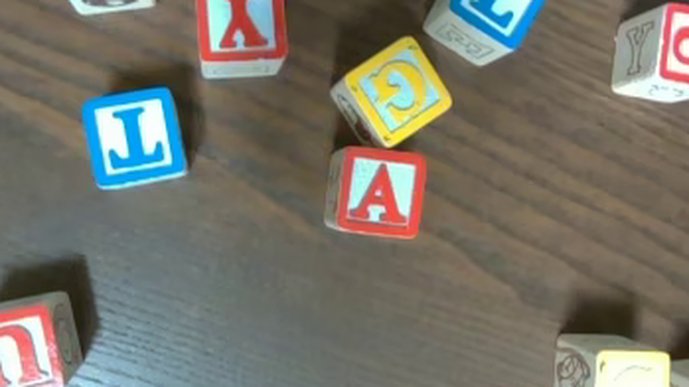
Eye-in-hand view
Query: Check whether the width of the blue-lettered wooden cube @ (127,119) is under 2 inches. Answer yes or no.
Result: Yes
